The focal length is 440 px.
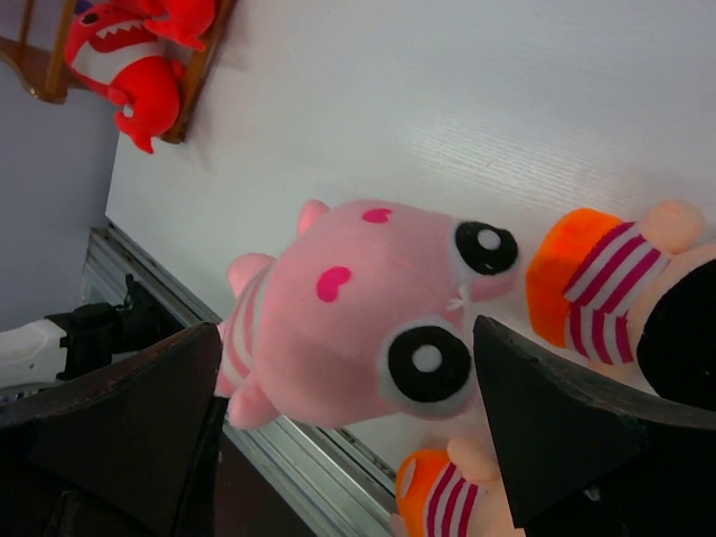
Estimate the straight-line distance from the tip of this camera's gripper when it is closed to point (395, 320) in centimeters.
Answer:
3.4

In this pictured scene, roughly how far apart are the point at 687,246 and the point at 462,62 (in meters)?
0.23

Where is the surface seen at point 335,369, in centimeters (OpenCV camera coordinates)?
(-1.1, 4.1, 18.5)

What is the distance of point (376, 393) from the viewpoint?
18.0 centimetres

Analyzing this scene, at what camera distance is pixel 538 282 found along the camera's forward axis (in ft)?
0.87

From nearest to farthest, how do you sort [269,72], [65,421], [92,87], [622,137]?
[65,421] < [622,137] < [269,72] < [92,87]

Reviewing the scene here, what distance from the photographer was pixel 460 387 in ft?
0.54

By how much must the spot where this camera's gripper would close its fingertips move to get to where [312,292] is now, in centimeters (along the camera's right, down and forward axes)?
(-1.5, -1.0, 4.0)

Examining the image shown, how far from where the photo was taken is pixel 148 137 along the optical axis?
53.3cm

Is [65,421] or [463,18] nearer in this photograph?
[65,421]

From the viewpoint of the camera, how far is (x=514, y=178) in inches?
13.36

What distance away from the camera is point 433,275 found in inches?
7.14

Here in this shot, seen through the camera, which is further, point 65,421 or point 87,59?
point 87,59

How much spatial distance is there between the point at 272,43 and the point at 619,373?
0.48 metres

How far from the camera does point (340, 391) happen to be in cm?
18.6

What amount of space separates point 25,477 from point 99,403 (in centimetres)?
1.8

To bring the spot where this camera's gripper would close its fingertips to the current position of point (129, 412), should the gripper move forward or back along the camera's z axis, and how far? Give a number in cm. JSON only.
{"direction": "back", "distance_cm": 5.8}

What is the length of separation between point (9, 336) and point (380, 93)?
0.49 m

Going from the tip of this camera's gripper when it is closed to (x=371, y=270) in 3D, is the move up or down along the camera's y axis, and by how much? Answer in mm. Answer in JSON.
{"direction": "up", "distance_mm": 20}

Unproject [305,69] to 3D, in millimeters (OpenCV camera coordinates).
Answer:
(-58, -217, 473)

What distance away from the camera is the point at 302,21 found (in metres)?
0.47

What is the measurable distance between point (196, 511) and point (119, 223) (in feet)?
2.12

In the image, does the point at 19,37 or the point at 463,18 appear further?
the point at 19,37

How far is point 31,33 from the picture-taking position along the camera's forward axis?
0.56m

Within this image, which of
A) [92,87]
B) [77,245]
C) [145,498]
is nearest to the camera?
[145,498]

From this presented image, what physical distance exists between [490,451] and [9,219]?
0.80 m

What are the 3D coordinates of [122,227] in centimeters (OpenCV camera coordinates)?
(-40.6, -7.5, 75.0)
